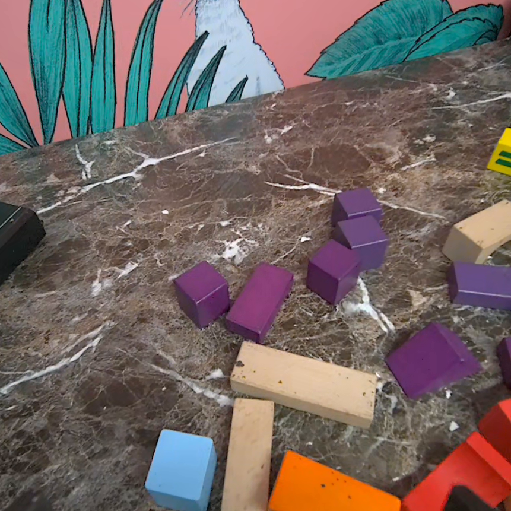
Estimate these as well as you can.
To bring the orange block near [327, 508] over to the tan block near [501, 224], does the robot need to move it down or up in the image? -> up
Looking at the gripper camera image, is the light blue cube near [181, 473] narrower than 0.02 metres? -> no
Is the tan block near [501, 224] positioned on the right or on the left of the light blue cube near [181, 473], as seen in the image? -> right
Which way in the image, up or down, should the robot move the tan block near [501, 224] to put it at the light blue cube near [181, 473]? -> down
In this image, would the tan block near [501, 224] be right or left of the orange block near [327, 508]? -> right
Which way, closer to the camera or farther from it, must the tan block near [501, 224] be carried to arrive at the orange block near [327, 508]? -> closer
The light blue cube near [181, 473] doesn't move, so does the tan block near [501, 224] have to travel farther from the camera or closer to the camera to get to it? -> closer
